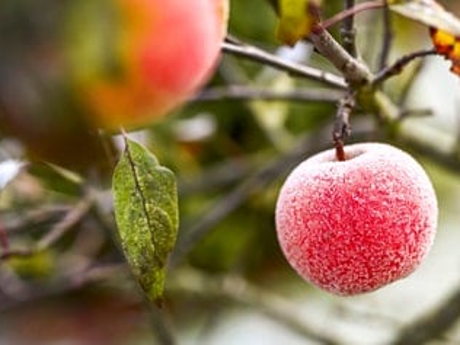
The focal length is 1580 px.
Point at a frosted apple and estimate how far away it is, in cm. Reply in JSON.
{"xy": [357, 217], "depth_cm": 66.0}
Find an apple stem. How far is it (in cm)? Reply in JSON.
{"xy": [342, 124], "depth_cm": 66.7}
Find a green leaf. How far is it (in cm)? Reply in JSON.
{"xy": [146, 216], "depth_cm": 64.1}
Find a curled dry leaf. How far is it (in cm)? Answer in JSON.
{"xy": [446, 34], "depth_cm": 64.8}
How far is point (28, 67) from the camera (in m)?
0.48
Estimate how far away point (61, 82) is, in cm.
48.8
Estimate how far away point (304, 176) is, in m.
0.68
